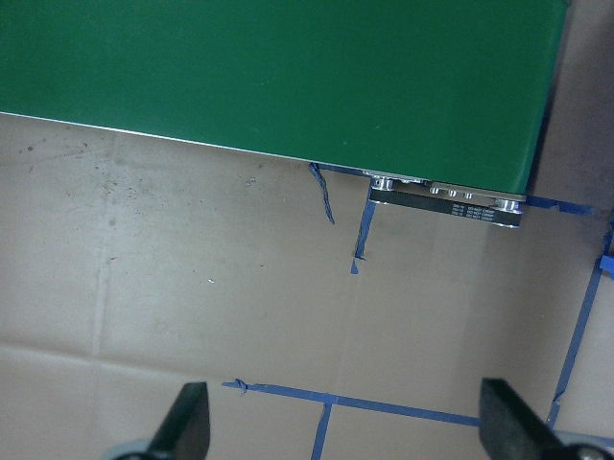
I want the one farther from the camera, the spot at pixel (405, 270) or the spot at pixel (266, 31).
The spot at pixel (405, 270).
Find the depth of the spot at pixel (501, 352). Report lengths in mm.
Around 461 millimetres.
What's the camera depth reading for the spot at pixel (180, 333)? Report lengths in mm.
Around 458 millimetres.
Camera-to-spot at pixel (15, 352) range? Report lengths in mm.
Around 462 millimetres.
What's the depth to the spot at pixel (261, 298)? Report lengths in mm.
Around 452 millimetres.
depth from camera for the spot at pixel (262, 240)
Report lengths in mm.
Around 442 millimetres.
